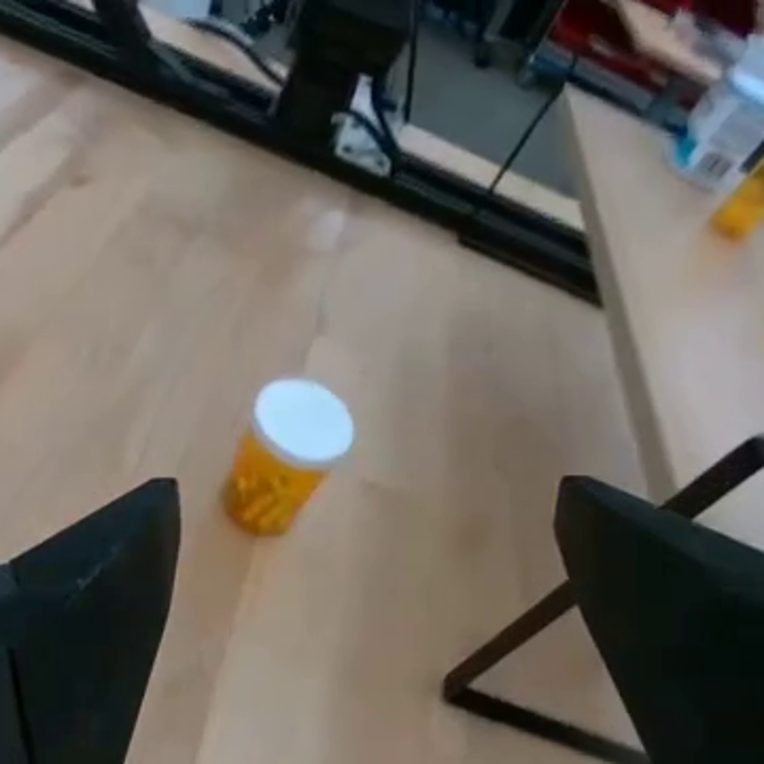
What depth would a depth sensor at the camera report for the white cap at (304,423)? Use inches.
Roughly 11.4 inches from the viewpoint.
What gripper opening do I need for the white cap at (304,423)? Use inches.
I'd estimate 1.8 inches.
